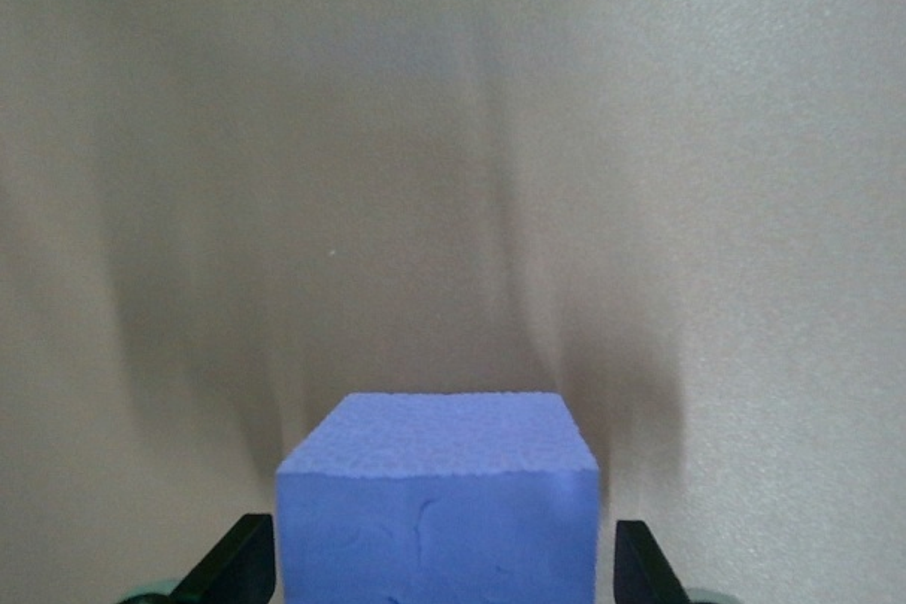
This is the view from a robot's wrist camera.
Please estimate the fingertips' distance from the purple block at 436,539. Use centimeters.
approx. 6.5 cm

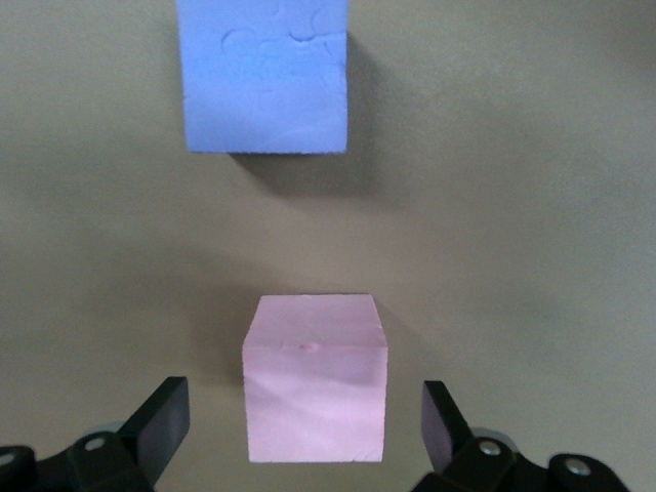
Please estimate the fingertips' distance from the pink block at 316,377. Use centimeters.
approx. 1.4 cm

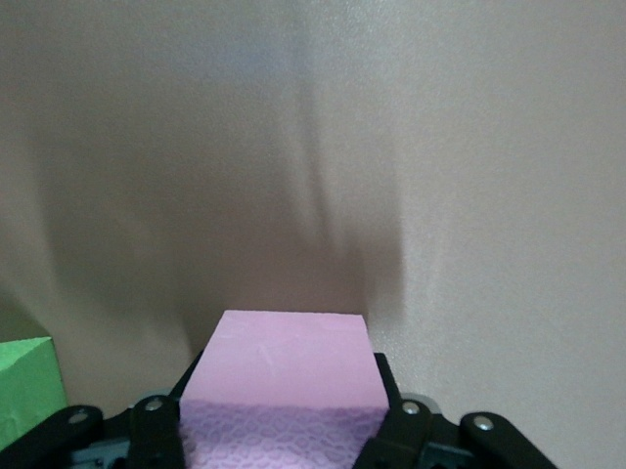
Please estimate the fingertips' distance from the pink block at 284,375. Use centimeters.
approx. 4.5 cm

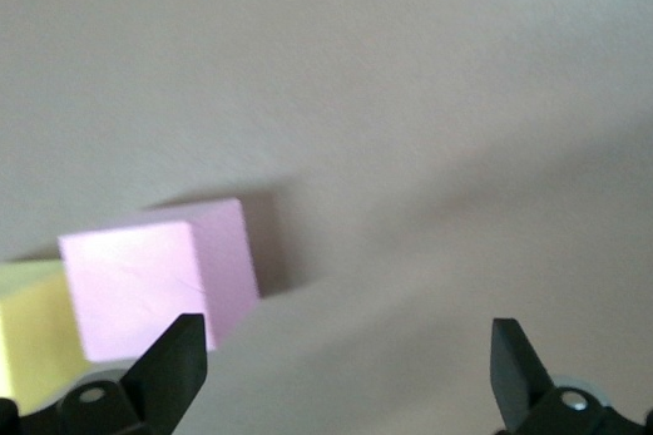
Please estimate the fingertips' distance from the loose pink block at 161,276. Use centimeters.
approx. 10.0 cm

